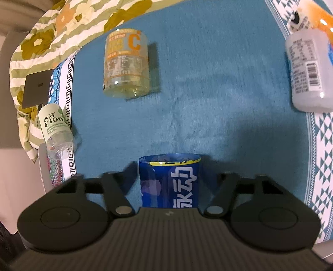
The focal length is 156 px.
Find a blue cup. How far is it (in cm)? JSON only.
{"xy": [170, 183], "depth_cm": 11.6}
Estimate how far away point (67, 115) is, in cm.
28.3
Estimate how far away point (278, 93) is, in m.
0.14
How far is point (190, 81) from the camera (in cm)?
18.2
